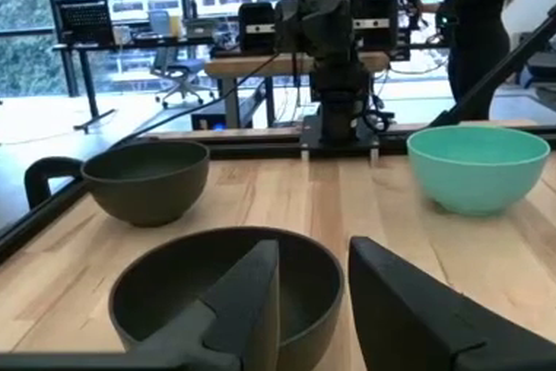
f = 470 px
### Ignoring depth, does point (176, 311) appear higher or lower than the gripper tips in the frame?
lower

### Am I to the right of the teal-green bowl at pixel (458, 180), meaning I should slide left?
nope

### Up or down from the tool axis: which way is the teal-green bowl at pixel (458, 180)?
down

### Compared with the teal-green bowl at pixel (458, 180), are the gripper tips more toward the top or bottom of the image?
bottom

